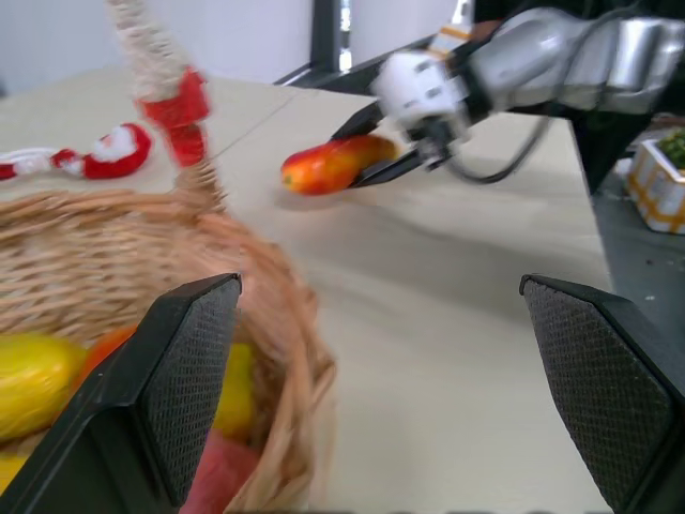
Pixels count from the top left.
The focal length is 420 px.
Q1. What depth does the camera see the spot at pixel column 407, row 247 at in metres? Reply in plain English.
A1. The camera is 0.336 m from the spot at pixel column 407, row 247.

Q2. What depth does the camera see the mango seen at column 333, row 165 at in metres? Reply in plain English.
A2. The camera is 0.354 m from the mango seen at column 333, row 165.

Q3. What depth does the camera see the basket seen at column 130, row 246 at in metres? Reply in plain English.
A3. The camera is 0.211 m from the basket seen at column 130, row 246.

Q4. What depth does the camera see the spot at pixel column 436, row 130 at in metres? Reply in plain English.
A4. The camera is 0.307 m from the spot at pixel column 436, row 130.

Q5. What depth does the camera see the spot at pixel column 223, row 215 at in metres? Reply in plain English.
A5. The camera is 0.188 m from the spot at pixel column 223, row 215.

